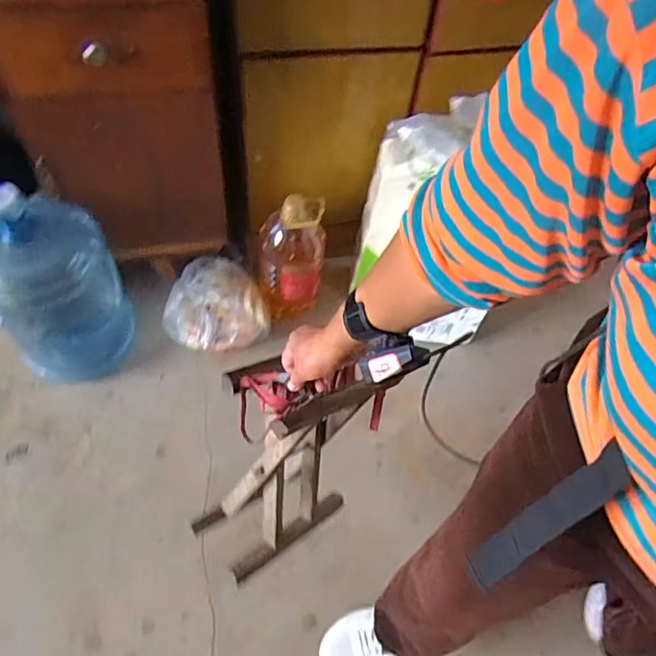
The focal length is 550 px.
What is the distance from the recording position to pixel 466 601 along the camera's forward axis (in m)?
0.69

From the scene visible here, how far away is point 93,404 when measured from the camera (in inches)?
50.51

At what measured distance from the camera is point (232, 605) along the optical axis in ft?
3.41

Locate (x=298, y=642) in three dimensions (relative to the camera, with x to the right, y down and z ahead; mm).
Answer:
(-56, 591, 1025)

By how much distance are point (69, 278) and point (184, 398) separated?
0.37 m

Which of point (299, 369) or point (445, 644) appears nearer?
point (299, 369)

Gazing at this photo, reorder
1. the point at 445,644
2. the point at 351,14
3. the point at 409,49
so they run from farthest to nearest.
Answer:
the point at 409,49 → the point at 351,14 → the point at 445,644

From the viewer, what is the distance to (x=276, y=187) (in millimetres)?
1310

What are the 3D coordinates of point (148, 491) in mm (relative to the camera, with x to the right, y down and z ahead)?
(-371, 338, 1132)

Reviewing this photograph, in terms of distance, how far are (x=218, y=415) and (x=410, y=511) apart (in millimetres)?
473

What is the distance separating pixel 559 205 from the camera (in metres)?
0.29

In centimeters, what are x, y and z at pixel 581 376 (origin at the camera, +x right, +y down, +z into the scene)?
(21.0, 4.0, 45.2)

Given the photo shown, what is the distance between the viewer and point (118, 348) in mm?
1247

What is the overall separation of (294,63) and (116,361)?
29.63 inches

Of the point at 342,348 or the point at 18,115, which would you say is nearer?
the point at 342,348

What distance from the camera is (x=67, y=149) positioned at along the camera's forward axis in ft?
3.73

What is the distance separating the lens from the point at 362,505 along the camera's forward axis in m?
1.19

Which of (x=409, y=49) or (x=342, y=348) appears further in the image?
(x=409, y=49)

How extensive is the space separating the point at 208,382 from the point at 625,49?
3.861ft

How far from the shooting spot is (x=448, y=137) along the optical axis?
0.95 m

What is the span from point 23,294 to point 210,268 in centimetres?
41.1

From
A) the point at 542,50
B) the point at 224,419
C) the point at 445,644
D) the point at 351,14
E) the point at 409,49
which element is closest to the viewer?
the point at 542,50

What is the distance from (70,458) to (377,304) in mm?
950
